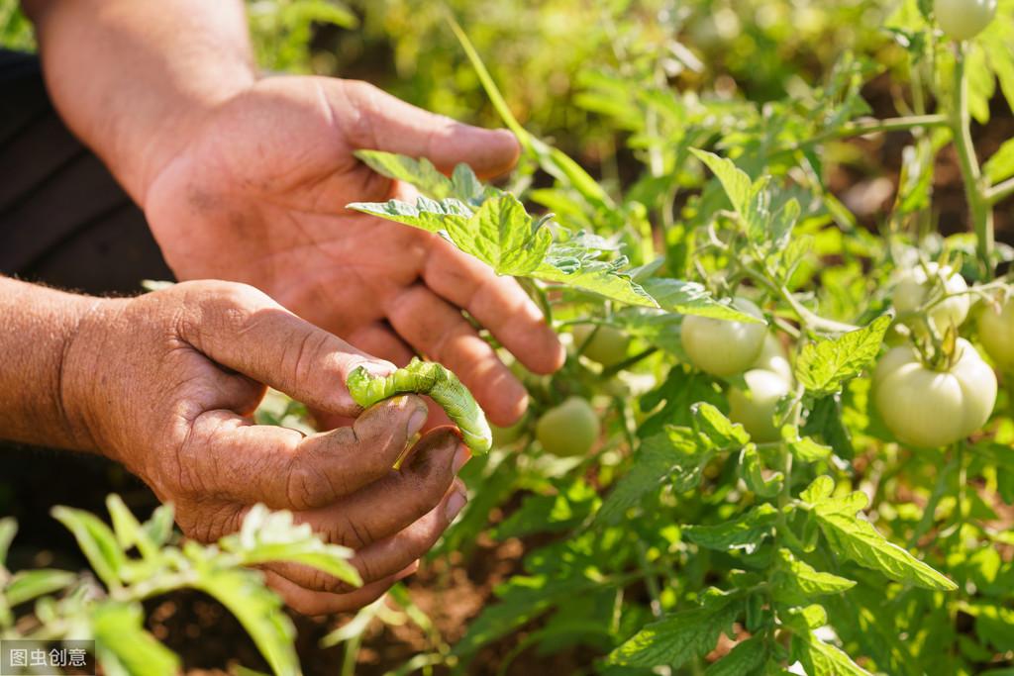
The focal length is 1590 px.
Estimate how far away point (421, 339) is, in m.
0.83
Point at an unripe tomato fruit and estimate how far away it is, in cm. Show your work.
Position in the image: (934, 396)
Endpoints: (874, 396), (996, 395)
Size in the image = √((996 − 874)² + (396 − 395)²) = 122 px
Real size ≈ 5.5 cm
Distance from the camera = focal length × real size / size in the image = 1590 × 5.5 / 122 = 71.7 cm
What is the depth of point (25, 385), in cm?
74.2
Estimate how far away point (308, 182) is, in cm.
85.4
